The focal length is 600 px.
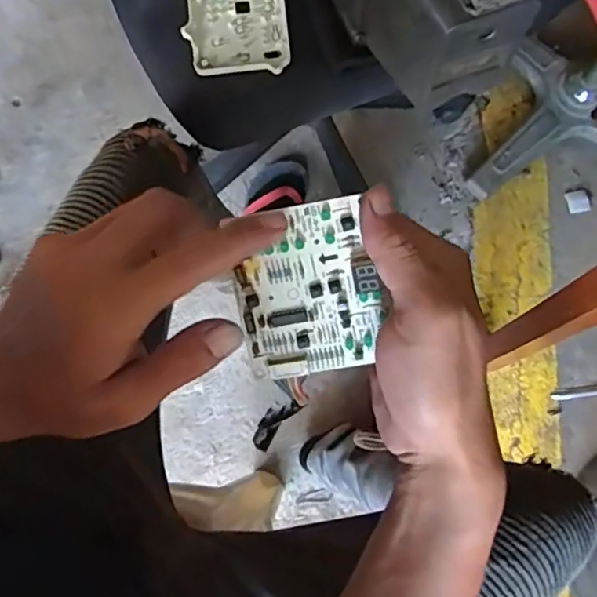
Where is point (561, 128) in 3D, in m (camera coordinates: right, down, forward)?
(0.507, -0.329, 1.131)

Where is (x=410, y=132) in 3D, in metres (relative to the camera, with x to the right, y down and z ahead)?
(0.226, -0.335, 1.187)

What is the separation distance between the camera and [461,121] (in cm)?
118.0

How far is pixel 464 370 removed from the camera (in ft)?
0.86

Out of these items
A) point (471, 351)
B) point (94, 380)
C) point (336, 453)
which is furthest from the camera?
point (336, 453)

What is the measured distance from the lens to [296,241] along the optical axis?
0.30 m

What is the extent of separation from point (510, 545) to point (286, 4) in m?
0.57

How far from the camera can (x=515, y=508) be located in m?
0.51

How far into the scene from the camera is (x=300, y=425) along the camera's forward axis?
1.04 meters

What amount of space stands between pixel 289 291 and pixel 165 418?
797 millimetres

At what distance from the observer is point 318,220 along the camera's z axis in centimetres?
30.1

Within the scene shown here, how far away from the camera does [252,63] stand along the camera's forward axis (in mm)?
627

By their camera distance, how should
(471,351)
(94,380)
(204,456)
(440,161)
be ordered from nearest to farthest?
1. (471,351)
2. (94,380)
3. (204,456)
4. (440,161)

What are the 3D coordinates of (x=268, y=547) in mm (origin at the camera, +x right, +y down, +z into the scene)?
(-27, 225, 542)

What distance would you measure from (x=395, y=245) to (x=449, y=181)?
3.018ft

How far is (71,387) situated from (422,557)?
190 millimetres

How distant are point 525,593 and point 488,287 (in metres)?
0.69

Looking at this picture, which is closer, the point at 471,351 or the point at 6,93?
the point at 471,351

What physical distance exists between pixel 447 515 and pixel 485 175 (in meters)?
0.94

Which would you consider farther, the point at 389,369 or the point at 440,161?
the point at 440,161

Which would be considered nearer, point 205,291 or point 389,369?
point 389,369

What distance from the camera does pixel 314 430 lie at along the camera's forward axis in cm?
103.1

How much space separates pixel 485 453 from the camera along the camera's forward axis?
0.27m
